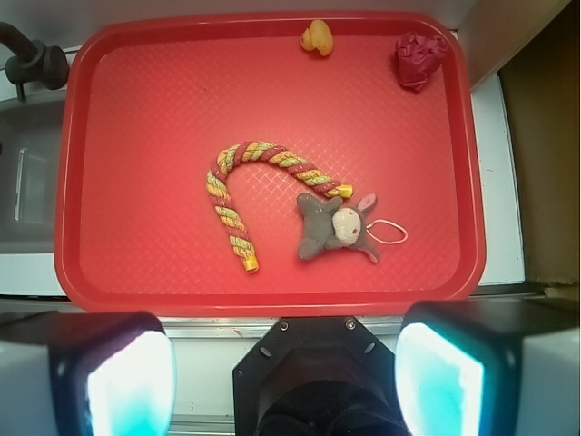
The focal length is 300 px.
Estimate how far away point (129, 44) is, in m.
0.310
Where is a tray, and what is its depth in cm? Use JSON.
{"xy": [137, 137], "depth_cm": 30.0}
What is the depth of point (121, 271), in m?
0.286
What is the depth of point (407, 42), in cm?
28.8
